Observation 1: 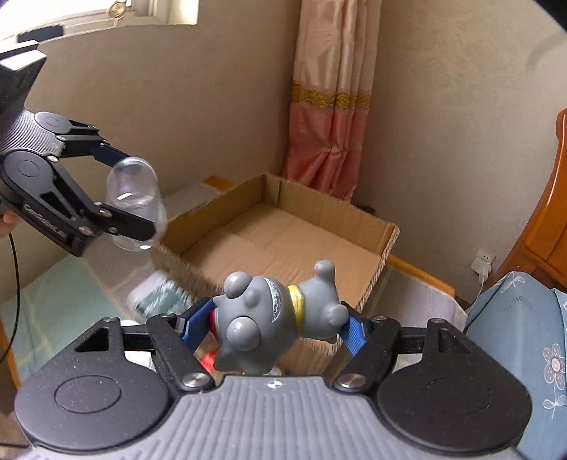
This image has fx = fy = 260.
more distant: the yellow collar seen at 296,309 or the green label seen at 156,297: the green label
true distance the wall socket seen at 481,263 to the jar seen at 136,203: 1167 mm
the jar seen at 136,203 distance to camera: 167 mm
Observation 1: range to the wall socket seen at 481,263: 837 mm
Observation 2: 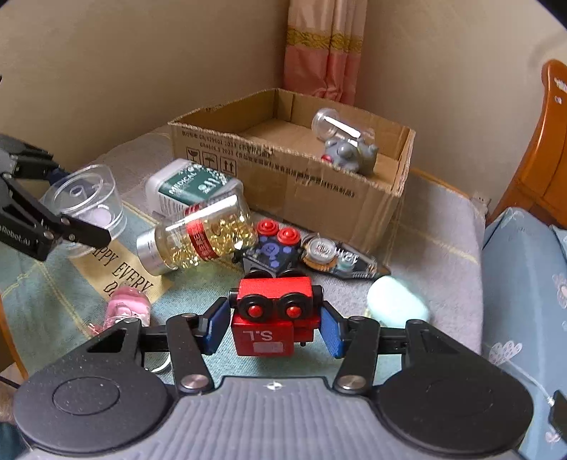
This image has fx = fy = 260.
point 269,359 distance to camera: 171 mm
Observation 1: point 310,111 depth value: 690 mm
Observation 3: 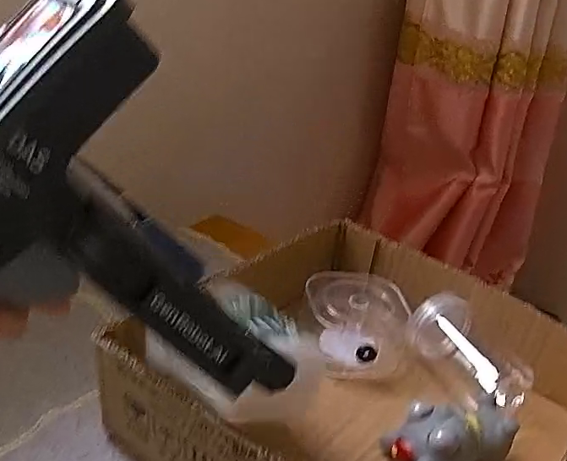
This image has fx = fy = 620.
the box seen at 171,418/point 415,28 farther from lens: point 415,28
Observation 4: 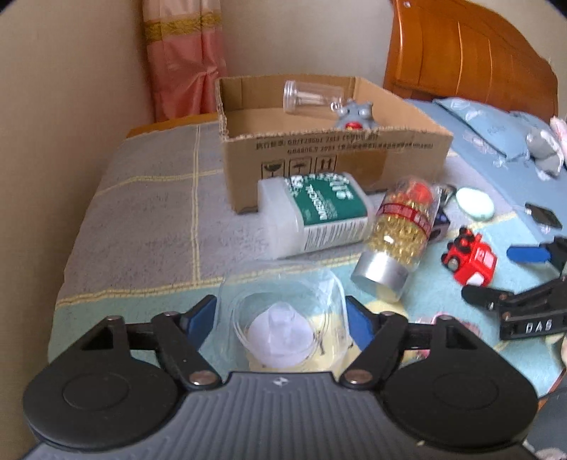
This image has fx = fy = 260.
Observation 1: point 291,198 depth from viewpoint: 454 mm
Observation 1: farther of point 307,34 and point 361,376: point 307,34
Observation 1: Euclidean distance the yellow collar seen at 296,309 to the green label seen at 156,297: 217 mm
